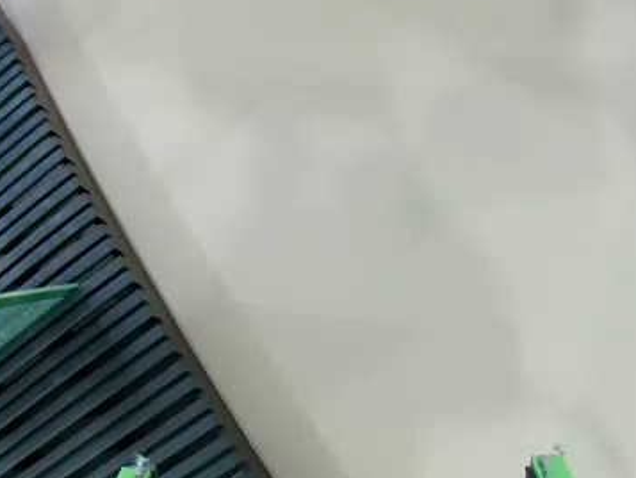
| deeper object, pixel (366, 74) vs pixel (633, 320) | Pixel (366, 74) |
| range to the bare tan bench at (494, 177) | 25.3 cm |
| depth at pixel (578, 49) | 26.0 cm |
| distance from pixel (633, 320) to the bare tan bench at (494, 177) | 8.0 cm |
